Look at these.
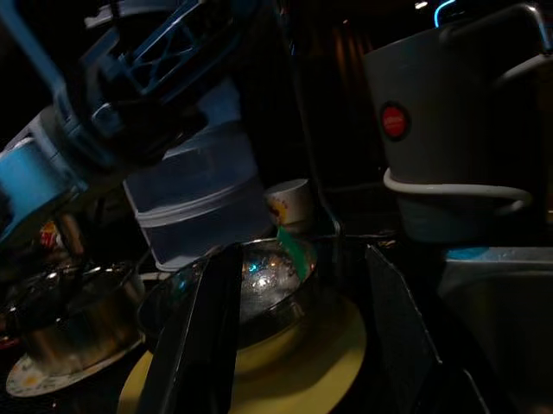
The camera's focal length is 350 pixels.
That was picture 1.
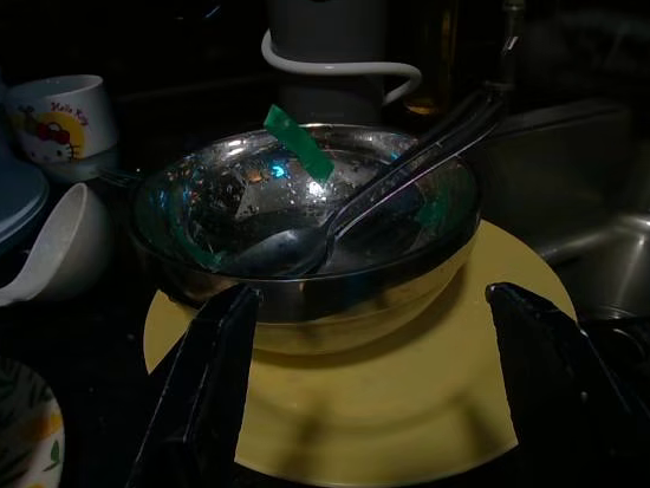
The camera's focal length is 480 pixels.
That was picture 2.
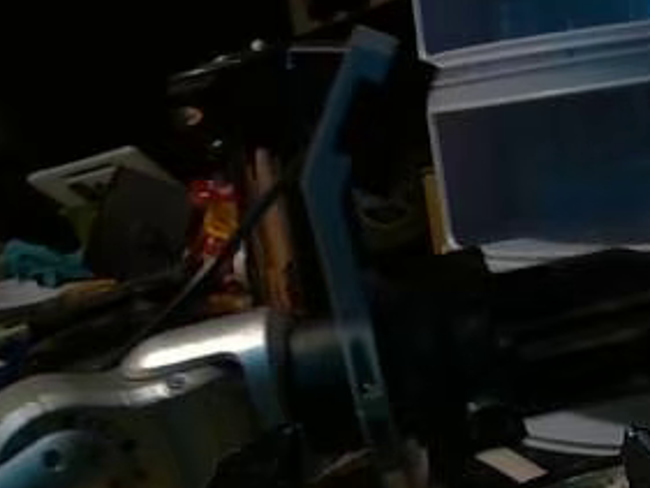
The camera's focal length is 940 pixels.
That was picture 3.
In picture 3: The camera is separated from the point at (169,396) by 268 mm.
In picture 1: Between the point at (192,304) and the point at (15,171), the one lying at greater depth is the point at (15,171).
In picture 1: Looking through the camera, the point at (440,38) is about 344 mm away.
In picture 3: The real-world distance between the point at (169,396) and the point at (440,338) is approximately 81 mm.
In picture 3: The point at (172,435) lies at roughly 267 mm from the camera.
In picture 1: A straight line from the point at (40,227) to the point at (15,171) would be 48 mm long.
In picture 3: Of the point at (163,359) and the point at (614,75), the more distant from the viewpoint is the point at (614,75).
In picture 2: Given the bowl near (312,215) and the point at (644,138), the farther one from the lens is the point at (644,138).
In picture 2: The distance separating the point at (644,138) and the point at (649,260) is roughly 162 mm.
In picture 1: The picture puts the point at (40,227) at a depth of 231 mm.
